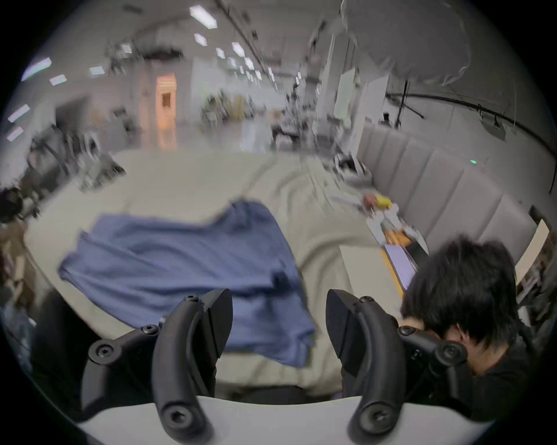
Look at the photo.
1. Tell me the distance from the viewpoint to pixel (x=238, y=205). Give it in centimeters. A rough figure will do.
~50 cm
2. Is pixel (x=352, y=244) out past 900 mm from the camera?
No
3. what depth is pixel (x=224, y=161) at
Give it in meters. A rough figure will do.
~0.79 m
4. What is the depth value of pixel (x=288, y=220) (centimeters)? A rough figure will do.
~48 cm
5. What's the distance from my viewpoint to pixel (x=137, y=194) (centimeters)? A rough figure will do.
~47 cm
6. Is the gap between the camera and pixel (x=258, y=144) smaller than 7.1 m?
Yes
